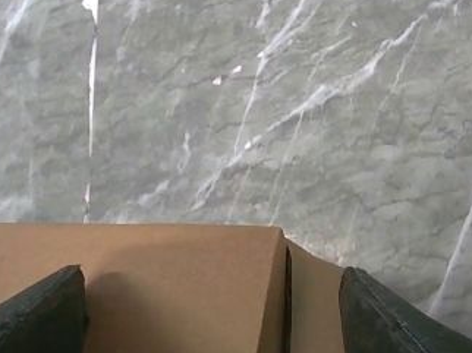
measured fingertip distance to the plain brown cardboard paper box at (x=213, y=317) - 0.01 m
